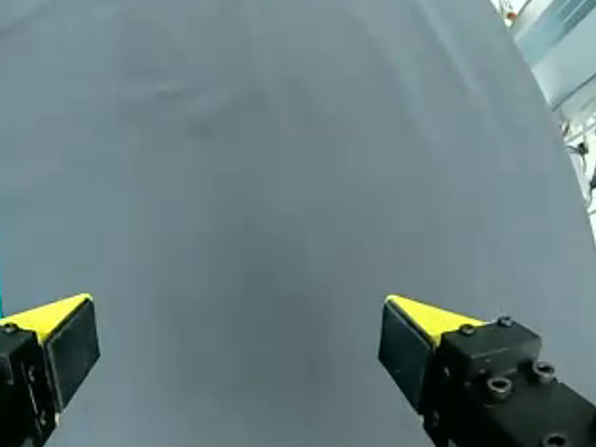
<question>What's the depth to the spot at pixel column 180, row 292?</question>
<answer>About 31.8 centimeters from the camera.</answer>
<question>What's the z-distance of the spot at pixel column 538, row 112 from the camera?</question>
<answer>Somewhere near 43.5 centimeters.</answer>
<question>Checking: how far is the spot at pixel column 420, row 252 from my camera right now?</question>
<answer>Depth: 36.6 centimeters.</answer>
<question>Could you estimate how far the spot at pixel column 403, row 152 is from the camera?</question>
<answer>That's 38.3 centimeters.</answer>
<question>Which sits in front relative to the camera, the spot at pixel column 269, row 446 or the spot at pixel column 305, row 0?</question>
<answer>The spot at pixel column 269, row 446.</answer>
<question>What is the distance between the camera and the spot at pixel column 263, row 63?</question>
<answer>Roughly 37.3 centimeters from the viewpoint.</answer>
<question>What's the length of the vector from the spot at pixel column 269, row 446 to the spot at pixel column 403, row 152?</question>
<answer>About 29.8 centimeters, straight-line.</answer>
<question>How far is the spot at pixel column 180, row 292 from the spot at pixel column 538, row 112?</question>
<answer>Close to 46.4 centimeters.</answer>
